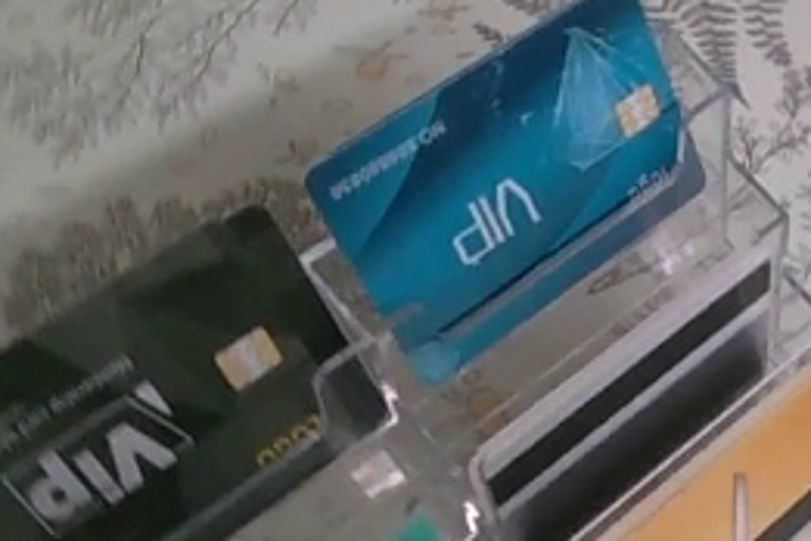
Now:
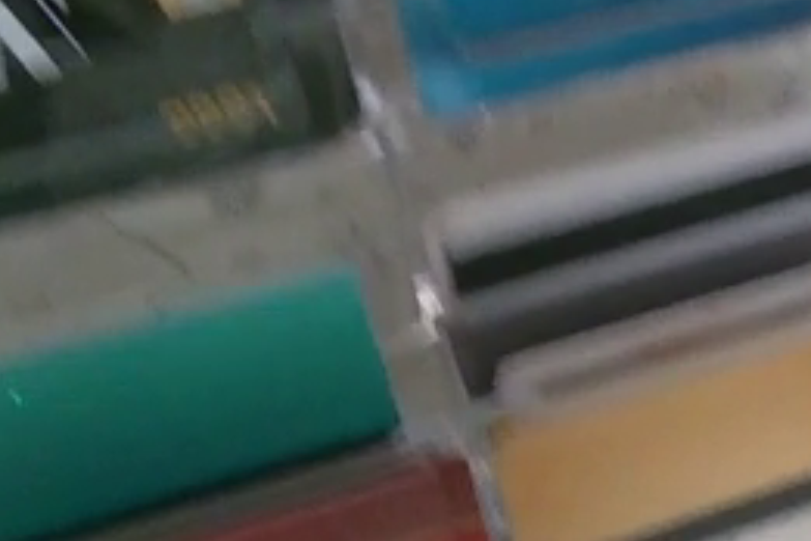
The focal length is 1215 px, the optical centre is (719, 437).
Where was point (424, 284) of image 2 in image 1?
[471, 506]
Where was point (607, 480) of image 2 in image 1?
out of view
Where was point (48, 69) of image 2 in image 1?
[176, 448]
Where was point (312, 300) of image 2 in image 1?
[399, 539]
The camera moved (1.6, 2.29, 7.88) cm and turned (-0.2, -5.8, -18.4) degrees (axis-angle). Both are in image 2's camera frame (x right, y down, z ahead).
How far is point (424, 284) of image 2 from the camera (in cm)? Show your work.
Same point in image 1: (471, 506)
Lens distortion: small
Without the rotation = (471, 506) rotated by (0.2, 5.8, 18.4) degrees = (587, 440)
Disparity in x = 587 - 424 = 163 px
Pixels from centre = 587 - 719 = -132 px
Depth = (focal length * move right - pixels from centre * move ahead) / disparity = (1215 * 1.6 - (-132) * 7.88) / 163 = (1944 - (-1040.16)) / 163 = 2984.16 / 163 = 18.3 cm
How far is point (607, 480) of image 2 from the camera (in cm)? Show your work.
Same point in image 1: out of view, so can't triangulate
Estimated depth ≈ 21.4 cm
